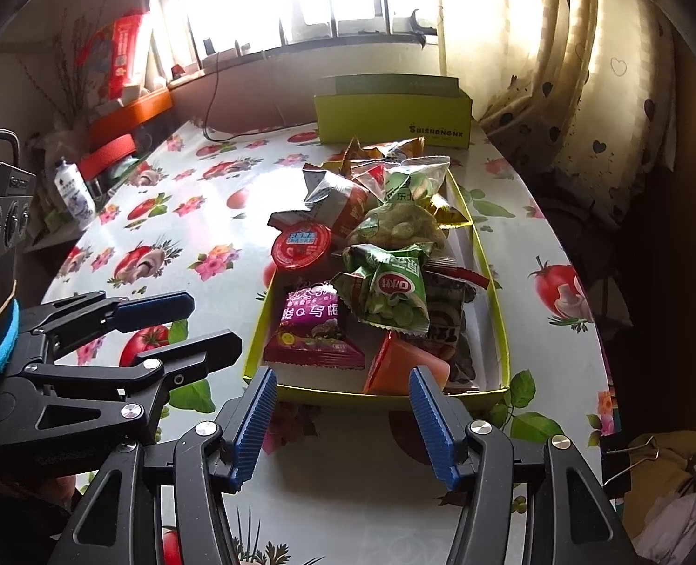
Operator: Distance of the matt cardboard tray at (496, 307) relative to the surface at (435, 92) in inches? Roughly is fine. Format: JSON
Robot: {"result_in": 16}
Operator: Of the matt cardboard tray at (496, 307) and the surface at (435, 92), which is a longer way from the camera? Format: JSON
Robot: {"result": "surface at (435, 92)"}
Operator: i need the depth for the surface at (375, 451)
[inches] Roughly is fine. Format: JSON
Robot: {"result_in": 6}
